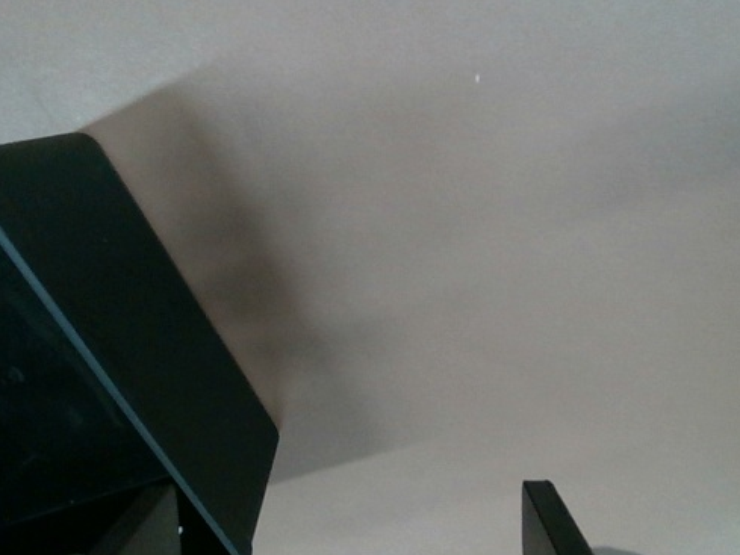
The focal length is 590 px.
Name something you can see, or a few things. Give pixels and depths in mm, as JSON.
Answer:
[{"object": "glossy black box", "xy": [83, 309], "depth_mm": 255}]

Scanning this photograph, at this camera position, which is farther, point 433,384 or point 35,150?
point 433,384

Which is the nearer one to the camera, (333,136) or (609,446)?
(333,136)

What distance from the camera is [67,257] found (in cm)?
25.9

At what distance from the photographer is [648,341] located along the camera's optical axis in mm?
319

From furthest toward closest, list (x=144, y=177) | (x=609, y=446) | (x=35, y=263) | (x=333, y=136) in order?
(x=609, y=446) → (x=144, y=177) → (x=333, y=136) → (x=35, y=263)

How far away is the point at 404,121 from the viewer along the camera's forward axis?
292mm

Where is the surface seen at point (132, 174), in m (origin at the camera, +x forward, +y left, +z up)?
(0.325, 0.130, 0.057)

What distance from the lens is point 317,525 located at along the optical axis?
41.4 centimetres

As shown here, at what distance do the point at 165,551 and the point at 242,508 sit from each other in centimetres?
17.3

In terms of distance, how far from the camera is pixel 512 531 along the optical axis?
0.389m

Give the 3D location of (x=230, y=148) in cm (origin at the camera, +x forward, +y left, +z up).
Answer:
(31.1, 7.3, 6.8)

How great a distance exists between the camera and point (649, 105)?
0.271 m

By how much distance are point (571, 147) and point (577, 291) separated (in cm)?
7.8

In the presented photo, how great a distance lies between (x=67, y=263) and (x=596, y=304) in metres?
0.262

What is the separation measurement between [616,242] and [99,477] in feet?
1.190

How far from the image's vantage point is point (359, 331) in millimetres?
345

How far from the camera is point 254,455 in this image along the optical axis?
34.4 centimetres
